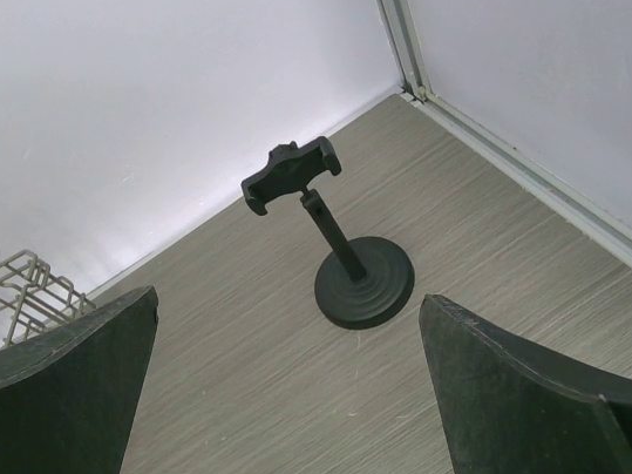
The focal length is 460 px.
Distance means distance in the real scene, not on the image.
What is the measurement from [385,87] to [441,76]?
0.095 meters

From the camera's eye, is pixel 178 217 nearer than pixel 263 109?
No

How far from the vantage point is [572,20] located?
15.32 inches

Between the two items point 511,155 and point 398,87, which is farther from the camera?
point 398,87

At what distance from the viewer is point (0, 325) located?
2.254 ft

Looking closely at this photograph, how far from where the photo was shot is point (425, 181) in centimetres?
56.6

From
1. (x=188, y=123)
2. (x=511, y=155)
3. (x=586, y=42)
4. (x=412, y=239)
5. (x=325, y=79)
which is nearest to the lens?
(x=586, y=42)

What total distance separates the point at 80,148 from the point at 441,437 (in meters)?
0.549

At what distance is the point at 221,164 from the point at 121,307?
592 millimetres

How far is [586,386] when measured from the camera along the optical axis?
76mm

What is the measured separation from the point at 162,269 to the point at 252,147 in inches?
8.95

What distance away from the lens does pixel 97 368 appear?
10.4cm

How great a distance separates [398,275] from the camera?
48.3cm

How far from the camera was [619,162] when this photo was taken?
42.9 centimetres

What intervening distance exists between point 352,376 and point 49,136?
1.560ft

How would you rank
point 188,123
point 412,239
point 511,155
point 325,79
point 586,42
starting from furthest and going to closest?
point 325,79
point 188,123
point 511,155
point 412,239
point 586,42

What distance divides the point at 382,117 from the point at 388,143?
5.9 centimetres

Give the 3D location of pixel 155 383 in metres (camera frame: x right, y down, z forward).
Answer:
(-0.197, 0.179, 0.547)

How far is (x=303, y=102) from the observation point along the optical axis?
687 millimetres

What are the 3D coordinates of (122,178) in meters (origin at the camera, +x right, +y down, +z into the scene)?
(-0.276, -0.083, 0.644)

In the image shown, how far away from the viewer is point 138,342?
0.131 m

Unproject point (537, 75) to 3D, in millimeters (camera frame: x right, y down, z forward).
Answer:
(219, -160, 467)
